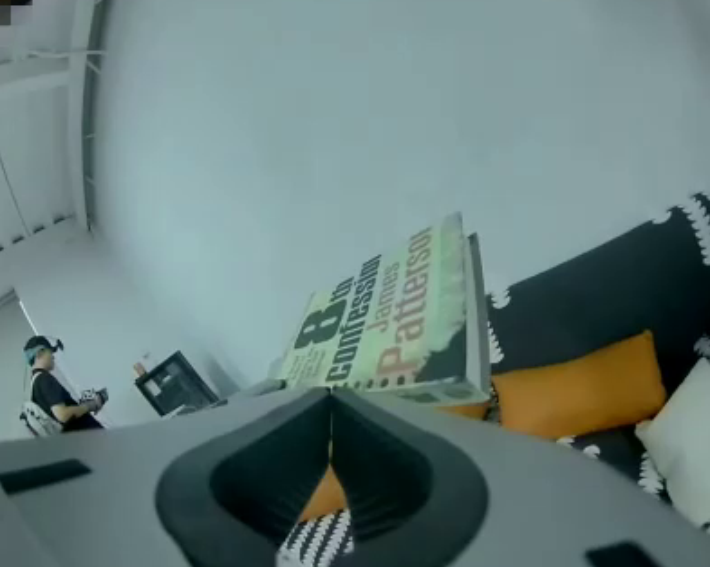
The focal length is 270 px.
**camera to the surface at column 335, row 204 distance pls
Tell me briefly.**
2.3ft or so.

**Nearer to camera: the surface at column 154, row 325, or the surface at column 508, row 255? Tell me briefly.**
The surface at column 508, row 255.

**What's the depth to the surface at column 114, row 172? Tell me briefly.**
Around 4.1ft.

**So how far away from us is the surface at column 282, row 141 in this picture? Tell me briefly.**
I'd estimate 2.2ft.

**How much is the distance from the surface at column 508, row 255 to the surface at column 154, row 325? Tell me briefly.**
Roughly 9.0ft in a straight line.

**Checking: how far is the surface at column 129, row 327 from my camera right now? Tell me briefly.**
Depth: 6.7ft.

